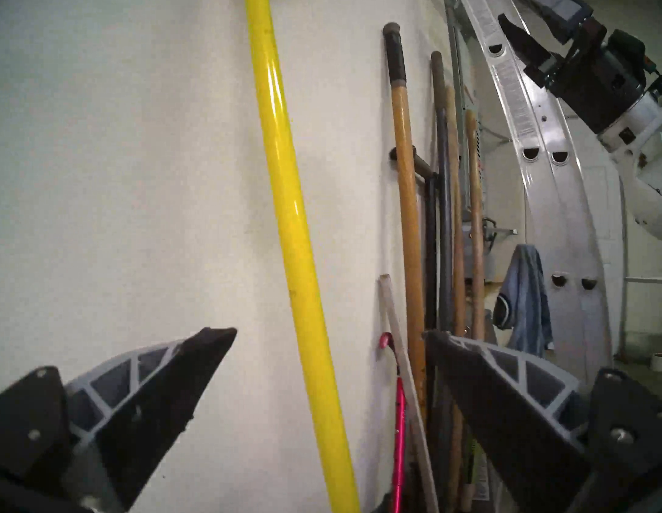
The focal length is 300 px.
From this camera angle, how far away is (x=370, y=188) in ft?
1.978

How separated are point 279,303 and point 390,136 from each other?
0.486 m

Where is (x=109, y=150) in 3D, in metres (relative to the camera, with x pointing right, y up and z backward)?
(-0.197, 0.094, -0.236)

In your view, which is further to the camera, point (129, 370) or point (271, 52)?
point (271, 52)

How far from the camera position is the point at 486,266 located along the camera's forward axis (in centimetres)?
258.8

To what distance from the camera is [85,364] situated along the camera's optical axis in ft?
0.717

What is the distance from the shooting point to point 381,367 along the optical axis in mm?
642

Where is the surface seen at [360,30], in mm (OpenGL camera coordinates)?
(63, 478, -576)

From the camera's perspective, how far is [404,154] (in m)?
0.614

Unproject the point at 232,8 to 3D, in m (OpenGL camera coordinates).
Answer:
(-0.125, 0.316, -0.329)

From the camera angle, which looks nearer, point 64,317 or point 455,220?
point 64,317

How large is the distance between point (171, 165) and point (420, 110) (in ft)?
2.480

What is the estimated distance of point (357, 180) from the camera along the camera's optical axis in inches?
22.09

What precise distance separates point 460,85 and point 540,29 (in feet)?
6.715

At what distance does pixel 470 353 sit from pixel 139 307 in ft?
0.926

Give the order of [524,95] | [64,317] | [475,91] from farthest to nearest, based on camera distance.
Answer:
[475,91]
[524,95]
[64,317]

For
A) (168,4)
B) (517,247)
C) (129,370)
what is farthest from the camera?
(517,247)

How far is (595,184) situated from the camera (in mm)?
2159

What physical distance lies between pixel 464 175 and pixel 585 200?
35.6 cm

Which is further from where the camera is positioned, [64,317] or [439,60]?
[439,60]

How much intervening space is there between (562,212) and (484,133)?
2.310 meters

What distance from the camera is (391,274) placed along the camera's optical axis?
2.237 feet

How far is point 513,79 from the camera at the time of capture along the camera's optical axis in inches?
26.38
